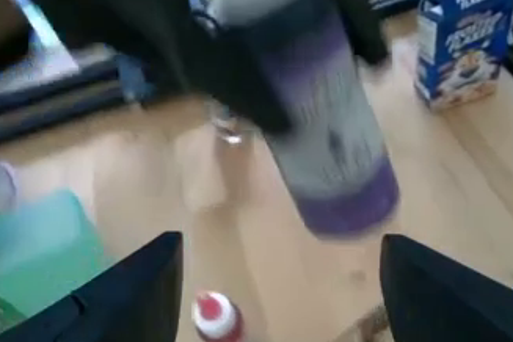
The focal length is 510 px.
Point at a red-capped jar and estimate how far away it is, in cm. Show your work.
Pixel: (217, 316)
Edge pixels: (206, 341), (244, 322)
Size in the image = √((244 - 206)² + (341 - 322)²) = 42 px
True size ≈ 2.9 cm
Distance = focal length × true size / size in the image = 510 × 2.9 / 42 = 35.2 cm
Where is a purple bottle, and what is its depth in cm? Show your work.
Pixel: (280, 10)
Edge pixels: (261, 63), (344, 31)
Size in the image = √((344 - 261)² + (63 - 31)²) = 89 px
True size ≈ 2.5 cm
Distance = focal length × true size / size in the image = 510 × 2.5 / 89 = 14.3 cm
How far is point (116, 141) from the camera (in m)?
0.604
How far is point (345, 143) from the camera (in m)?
0.157
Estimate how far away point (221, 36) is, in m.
0.135
